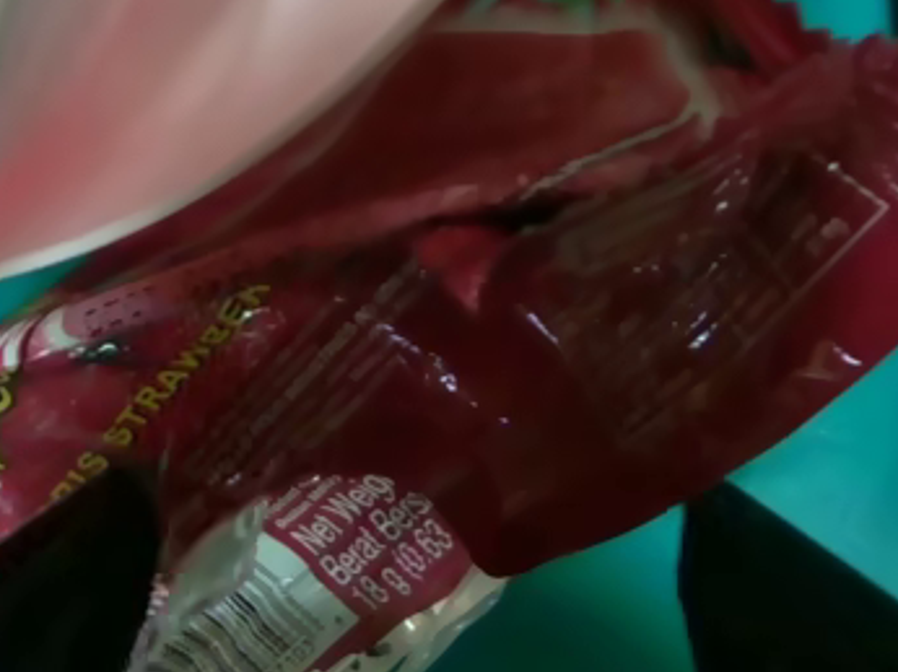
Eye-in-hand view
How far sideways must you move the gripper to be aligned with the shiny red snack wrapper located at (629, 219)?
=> 2.1 cm right
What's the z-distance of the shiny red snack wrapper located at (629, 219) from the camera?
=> approx. 7.9 cm
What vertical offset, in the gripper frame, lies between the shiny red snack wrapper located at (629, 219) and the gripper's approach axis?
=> 3.7 cm up
